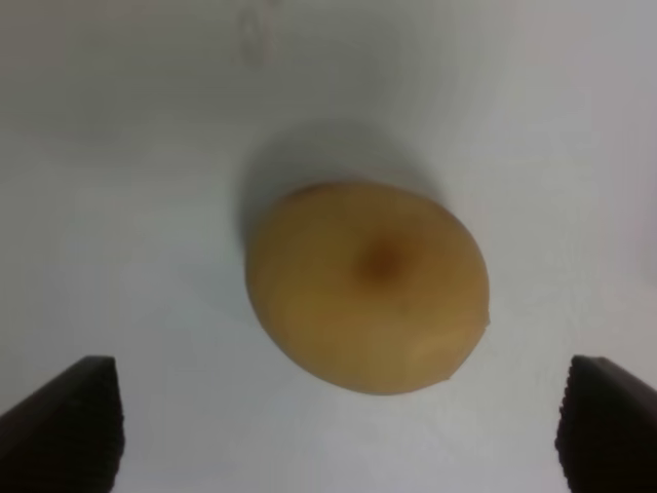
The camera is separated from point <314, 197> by 16.8 centimeters.
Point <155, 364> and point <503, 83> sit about 14.9 centimeters from each other.
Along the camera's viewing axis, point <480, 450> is 22.5 centimeters out.
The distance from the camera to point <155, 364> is 21.4 centimeters.
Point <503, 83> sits 20.4 centimeters from the camera.
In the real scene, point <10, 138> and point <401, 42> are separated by 12.8 centimeters, point to point.
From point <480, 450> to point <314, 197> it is 11.8 centimeters.
